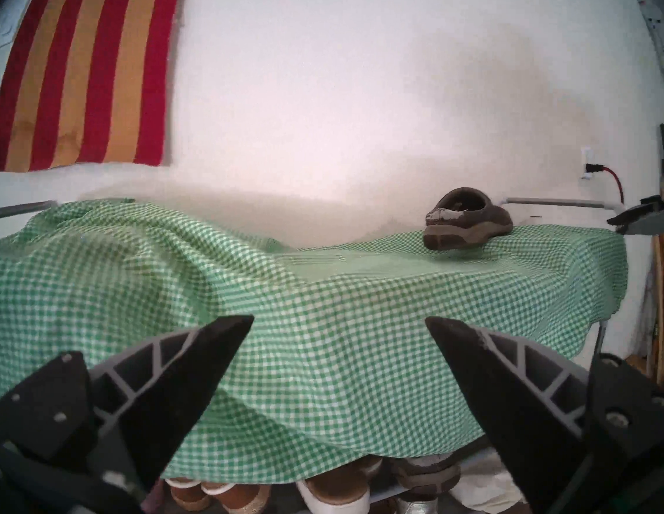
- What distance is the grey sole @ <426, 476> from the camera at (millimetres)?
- 280 millimetres
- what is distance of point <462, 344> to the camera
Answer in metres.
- 0.089 metres
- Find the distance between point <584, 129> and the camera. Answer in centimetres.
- 73.9 centimetres
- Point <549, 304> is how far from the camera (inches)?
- 9.8 inches
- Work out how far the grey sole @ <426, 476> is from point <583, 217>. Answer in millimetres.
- 941 millimetres
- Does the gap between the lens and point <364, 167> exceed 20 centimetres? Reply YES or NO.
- YES
